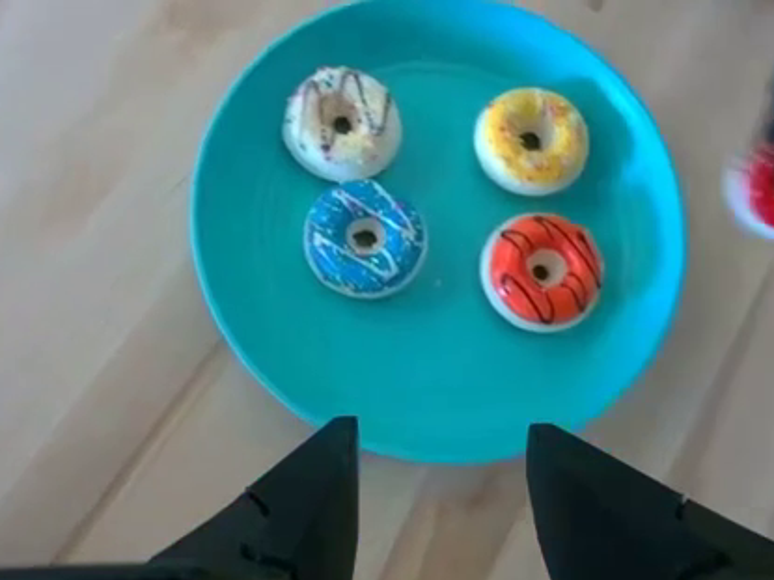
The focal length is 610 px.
Input: If the robot collected items in top-down order as shown in the photo, which of the blue sprinkled donut near (364,230) or the yellow-iced sprinkled donut near (530,129) would be collected earlier?
A) the blue sprinkled donut B) the yellow-iced sprinkled donut
Output: B
Input: Measuring each object's horizontal distance from the right edge of the image, which is farther, the blue sprinkled donut near (364,230) or the orange donut near (543,258)?
A) the blue sprinkled donut B) the orange donut
Output: A
Input: If this photo were rotated 90 degrees clockwise, would the yellow-iced sprinkled donut near (530,129) be below or above the blue sprinkled donut near (364,230)?
A) below B) above
Output: A
Input: The yellow-iced sprinkled donut near (530,129) lands on which side, right or left, if the image is flipped side-to-side?
A) right B) left
Output: B
Input: Sweeping your gaze up the frame from its lower edge, which would you notice first, the yellow-iced sprinkled donut near (530,129) or the orange donut near (543,258)?
A) the orange donut B) the yellow-iced sprinkled donut
Output: A
Input: If the camera pans left, does the orange donut near (543,258) leave the frame later or earlier than whatever is at the centre right now?
A) earlier B) later
Output: A
